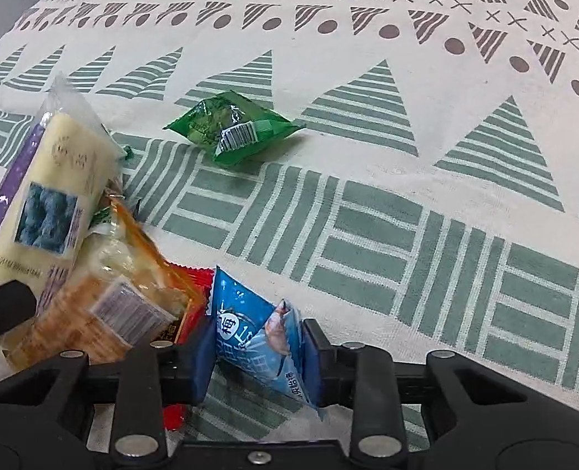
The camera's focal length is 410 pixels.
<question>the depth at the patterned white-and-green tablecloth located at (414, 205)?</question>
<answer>0.180 metres</answer>
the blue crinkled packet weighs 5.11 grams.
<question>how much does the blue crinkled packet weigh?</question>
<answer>the blue crinkled packet weighs 5.11 grams.</answer>
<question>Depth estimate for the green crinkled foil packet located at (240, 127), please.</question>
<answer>0.190 metres</answer>
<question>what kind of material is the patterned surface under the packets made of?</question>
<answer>fabric</answer>
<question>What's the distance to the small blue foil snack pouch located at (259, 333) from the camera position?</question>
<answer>0.125 metres</answer>
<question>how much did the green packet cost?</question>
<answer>can't tell from the photo</answer>
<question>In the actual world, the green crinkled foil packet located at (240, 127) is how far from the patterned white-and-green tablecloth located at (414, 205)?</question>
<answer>0.088 metres</answer>
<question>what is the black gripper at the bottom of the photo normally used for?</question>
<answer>grabbing and holding things</answer>
